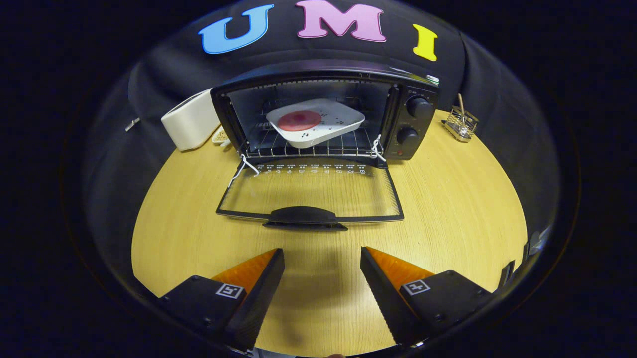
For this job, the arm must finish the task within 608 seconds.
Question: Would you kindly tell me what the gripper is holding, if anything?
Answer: Nothing

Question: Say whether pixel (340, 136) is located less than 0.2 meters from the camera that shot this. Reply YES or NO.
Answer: NO

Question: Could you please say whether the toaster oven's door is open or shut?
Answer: The toaster oven's door is open.

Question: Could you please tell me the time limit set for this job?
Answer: 608 seconds

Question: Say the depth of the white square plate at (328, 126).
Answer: Roughly 0.248 meters.

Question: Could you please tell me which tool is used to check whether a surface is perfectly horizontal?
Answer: A spirit level

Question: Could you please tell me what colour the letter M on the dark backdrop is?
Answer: The letter M is pink.

